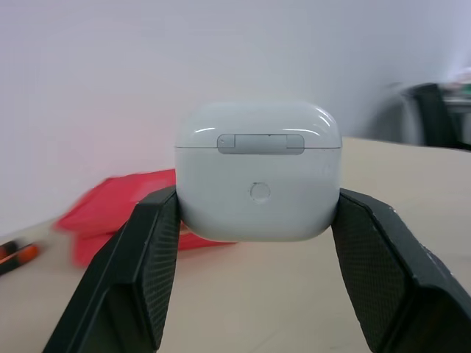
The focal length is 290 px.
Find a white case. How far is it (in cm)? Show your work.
Position in the image: (257, 167)
Opposite edges: (176, 172), (340, 172)
Span in pixels = 340 - 176 = 164 px
Real span ≈ 5.1 cm
Distance = focal length · real span / span in pixels = 290 · 5.1 / 164 = 9.0 cm
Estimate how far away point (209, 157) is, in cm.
8.9
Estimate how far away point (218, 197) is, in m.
0.09
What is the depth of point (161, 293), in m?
0.07
